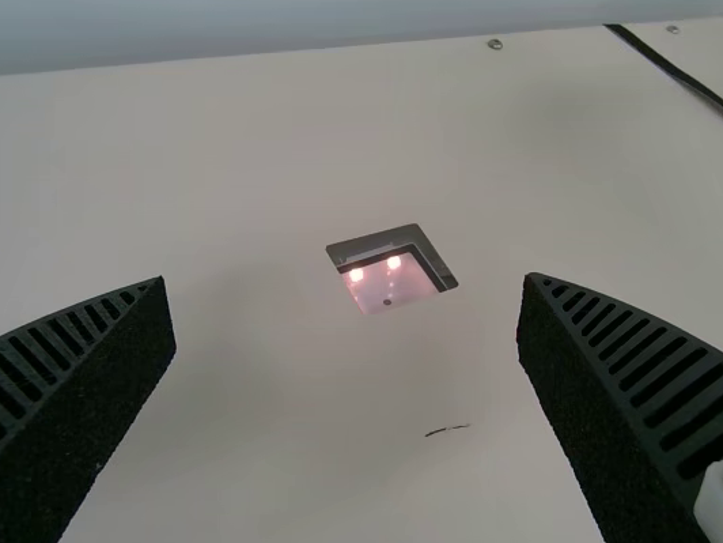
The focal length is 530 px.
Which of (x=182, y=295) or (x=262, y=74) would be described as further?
(x=262, y=74)

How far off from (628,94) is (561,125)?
10.5cm

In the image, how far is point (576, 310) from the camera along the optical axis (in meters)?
0.105

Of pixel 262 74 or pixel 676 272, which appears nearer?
pixel 676 272

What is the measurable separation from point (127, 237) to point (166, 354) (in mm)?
173

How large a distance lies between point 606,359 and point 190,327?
20.8 centimetres

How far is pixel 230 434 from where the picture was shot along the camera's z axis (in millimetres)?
227

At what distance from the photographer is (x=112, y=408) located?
0.106m

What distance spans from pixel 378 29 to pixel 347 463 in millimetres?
406

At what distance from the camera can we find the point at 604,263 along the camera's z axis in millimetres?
333

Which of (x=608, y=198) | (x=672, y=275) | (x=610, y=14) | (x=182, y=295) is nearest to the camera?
(x=182, y=295)

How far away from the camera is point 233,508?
210 millimetres

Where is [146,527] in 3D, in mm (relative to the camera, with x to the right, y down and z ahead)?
(-82, 97, 201)

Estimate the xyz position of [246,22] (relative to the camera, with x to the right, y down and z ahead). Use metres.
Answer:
(-0.093, -0.201, 0.435)

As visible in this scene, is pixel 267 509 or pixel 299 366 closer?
pixel 267 509

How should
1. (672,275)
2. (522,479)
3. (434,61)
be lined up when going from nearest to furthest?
(522,479) → (672,275) → (434,61)

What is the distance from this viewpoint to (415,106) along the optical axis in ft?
1.326

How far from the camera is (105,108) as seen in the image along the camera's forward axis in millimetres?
344

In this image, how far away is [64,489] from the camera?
0.090 meters

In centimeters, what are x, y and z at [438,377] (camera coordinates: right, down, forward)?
(3.8, 5.3, 26.1)

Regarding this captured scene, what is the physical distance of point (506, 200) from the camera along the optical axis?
1.163 ft

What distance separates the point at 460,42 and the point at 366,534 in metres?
0.421

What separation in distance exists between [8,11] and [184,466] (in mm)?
329
